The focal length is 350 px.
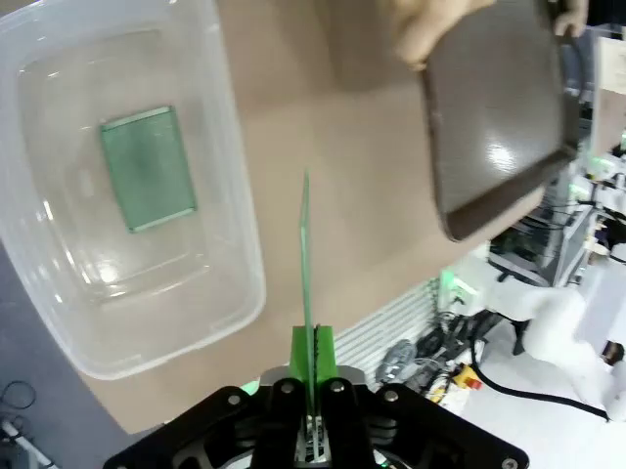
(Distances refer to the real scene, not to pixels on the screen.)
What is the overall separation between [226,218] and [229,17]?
22.8 centimetres

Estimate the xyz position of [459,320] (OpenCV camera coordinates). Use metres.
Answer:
(0.492, 0.286, 1.111)

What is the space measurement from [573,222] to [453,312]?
122.7 cm

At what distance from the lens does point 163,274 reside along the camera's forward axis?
382 millimetres

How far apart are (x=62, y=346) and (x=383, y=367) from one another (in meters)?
0.891

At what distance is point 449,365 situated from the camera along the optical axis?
1186mm

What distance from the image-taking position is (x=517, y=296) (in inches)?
33.63

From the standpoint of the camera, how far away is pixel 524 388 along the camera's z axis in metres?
2.504

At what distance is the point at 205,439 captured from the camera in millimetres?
84

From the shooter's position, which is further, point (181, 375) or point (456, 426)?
point (181, 375)

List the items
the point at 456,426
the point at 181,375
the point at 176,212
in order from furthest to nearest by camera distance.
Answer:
the point at 181,375 > the point at 176,212 > the point at 456,426

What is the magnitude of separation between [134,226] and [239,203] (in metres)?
0.132

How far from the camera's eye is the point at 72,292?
0.319 metres

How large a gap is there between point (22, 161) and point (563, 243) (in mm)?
2139

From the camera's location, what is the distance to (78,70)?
0.256m

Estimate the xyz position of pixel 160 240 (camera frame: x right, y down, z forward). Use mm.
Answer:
(-171, 4, 368)

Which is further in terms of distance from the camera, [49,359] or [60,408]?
[60,408]

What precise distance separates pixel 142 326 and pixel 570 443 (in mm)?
3101

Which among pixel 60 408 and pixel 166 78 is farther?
pixel 60 408

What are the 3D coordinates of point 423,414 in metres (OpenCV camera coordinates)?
(0.032, 0.052, 0.091)

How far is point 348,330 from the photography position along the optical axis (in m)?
0.831

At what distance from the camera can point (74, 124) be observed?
0.899 feet

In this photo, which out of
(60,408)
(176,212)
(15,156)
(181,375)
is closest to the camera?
(15,156)
